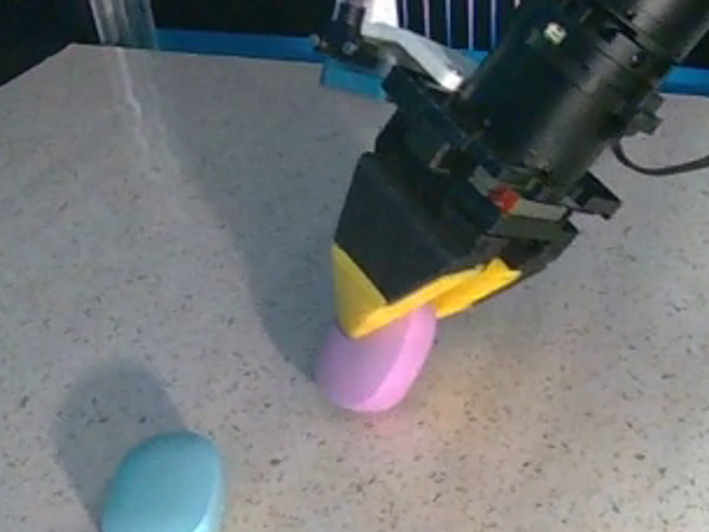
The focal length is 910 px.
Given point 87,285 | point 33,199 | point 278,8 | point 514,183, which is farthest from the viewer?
point 278,8

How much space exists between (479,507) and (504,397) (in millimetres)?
61

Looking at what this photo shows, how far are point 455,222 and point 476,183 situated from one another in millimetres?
20

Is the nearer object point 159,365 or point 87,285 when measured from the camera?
point 159,365

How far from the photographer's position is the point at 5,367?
0.433m

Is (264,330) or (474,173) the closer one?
(474,173)

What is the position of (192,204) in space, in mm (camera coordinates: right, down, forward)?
(-97, -37, 549)

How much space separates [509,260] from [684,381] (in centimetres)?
9.5

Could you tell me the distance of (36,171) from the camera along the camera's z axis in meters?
0.606

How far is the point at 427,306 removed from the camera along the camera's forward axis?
0.371m

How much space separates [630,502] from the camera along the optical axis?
33.0 centimetres

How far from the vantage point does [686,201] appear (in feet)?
1.640

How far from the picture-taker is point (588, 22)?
0.998ft

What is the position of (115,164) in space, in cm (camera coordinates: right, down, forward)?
(-15.8, -6.6, 60.5)

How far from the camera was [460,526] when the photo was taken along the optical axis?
33.0 cm

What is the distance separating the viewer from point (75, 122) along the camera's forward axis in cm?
66.5

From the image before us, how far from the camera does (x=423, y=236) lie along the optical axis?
0.328m

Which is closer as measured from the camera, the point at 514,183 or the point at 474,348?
the point at 514,183

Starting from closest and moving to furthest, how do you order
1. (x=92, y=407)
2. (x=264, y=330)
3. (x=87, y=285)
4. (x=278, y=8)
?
(x=92, y=407) < (x=264, y=330) < (x=87, y=285) < (x=278, y=8)

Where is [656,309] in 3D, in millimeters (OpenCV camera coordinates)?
(141, 20, 424)

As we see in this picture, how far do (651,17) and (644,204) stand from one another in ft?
0.731
